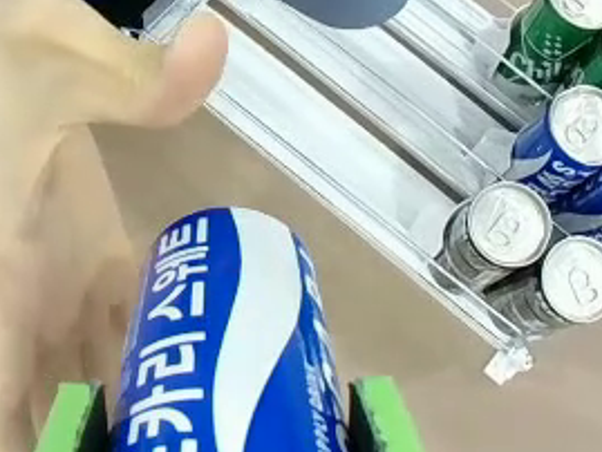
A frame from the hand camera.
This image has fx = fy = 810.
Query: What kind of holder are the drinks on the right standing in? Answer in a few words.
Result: A clear plastic rack
Query: Is the spot at pixel (x=292, y=345) more in the foreground than the spot at pixel (x=390, y=68)? Reply YES or NO.
Result: YES
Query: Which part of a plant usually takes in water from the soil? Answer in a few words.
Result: The roots
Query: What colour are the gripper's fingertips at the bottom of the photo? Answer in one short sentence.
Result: The fingertips are bright green.
Query: Which is the far one, the blue can located at (x=224, y=318) or the spot at pixel (x=52, y=77)? Reply in plain English.
Result: Looks like the spot at pixel (x=52, y=77).
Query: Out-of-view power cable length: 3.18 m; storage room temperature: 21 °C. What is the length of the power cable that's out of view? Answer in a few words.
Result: 3.18 m
Query: Which is the more distant of the spot at pixel (x=191, y=363) and the spot at pixel (x=16, y=95)? Reply in plain English.
Result: It would be the spot at pixel (x=16, y=95).
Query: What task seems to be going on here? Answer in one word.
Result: Restocking
